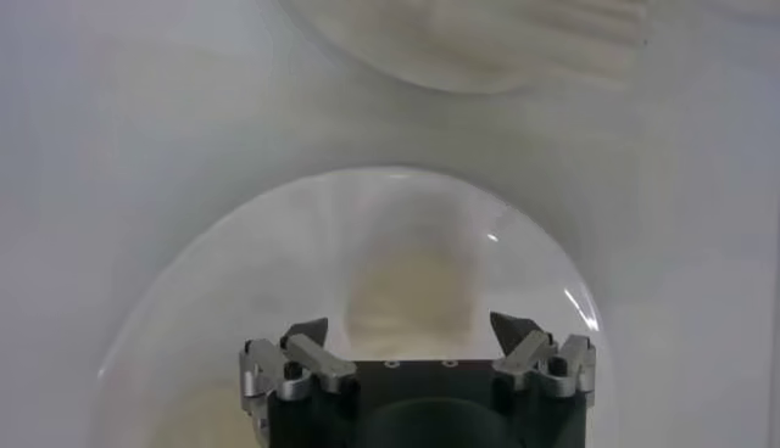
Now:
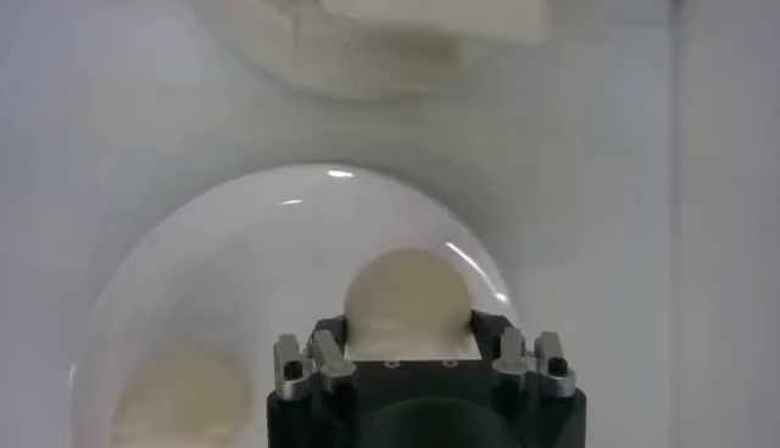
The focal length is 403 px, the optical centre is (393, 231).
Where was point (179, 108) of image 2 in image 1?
[225, 89]
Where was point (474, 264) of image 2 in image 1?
[565, 290]
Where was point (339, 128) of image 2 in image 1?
[412, 121]
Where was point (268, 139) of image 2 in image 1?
[329, 130]
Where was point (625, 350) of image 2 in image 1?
[722, 392]
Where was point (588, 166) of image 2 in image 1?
[689, 177]
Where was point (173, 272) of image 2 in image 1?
[213, 290]
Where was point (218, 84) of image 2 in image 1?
[272, 61]
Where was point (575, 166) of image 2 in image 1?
[675, 176]
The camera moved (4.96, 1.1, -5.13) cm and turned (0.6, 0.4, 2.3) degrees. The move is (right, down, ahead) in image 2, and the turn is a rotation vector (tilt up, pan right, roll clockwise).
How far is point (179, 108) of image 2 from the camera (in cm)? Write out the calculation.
Match in image 1: (225, 89)
Lens distortion: small
With the camera's turn undone = (225, 89) rotated by (-0.6, -0.4, -2.3) degrees = (217, 100)
Shift in x = 217 - 179 = 38 px
Pixels from centre = 217 - 393 = -176 px
Depth = (focal length * move right - pixels from centre * move ahead) / shift = (403 * 4.96 - (-176) * (-5.13)) / 38 = (1998.88 - 902.88) / 38 = 1096 / 38 = 28.8 cm
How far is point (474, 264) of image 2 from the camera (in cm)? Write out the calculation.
Match in image 1: (565, 290)
Lens distortion: small
With the camera's turn undone = (565, 290) rotated by (-0.6, -0.4, -2.3) degrees = (564, 287)
Shift in x = 564 - 474 = 90 px
Pixels from centre = 564 - 393 = 171 px
Depth = (focal length * move right - pixels from centre * move ahead) / shift = (403 * 4.96 - 171 * (-5.13)) / 90 = (1998.88 - (-877.23)) / 90 = 2876.11 / 90 = 32.0 cm
